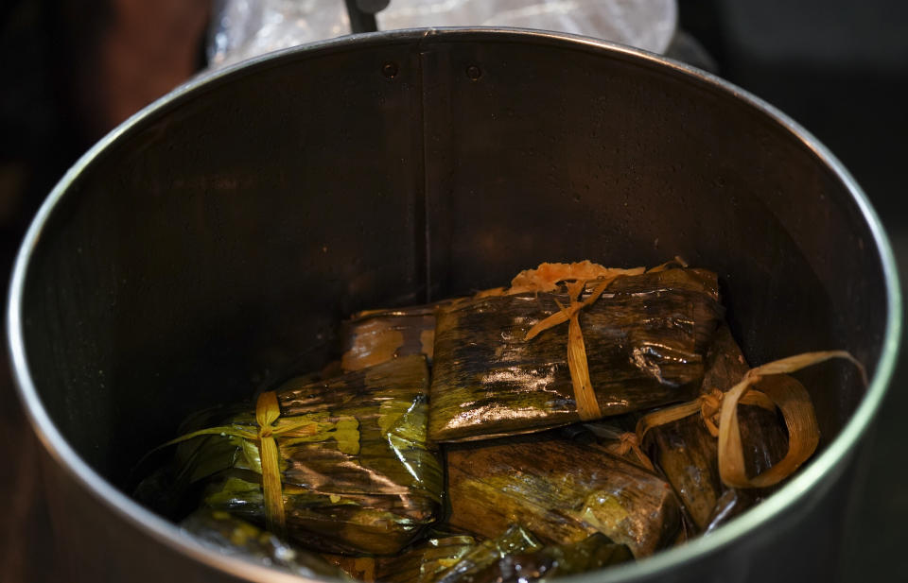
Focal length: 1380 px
| depth reading for the knotted leaf tie at <763, 398> | 616 mm. |
| the banana leaf wrapped tamale at <540, 368> overall length | 138 mm. |
| the banana leaf wrapped tamale at <540, 368> depth from viewpoint | 634 mm. |
| the knotted leaf tie at <763, 398> to the banana leaf wrapped tamale at <540, 368> dist | 101 mm. |
